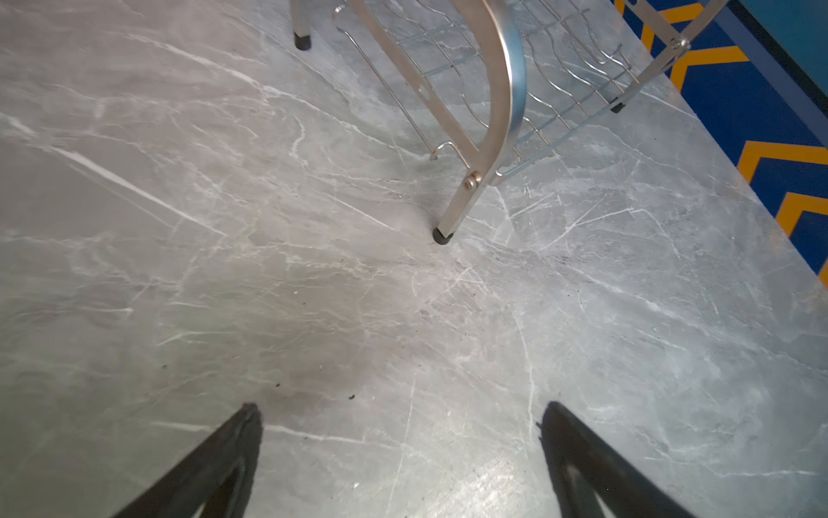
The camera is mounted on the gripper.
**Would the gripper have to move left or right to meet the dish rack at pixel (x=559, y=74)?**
right

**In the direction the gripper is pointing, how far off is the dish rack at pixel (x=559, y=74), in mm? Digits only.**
366

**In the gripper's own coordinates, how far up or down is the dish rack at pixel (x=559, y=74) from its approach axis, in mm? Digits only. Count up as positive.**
113

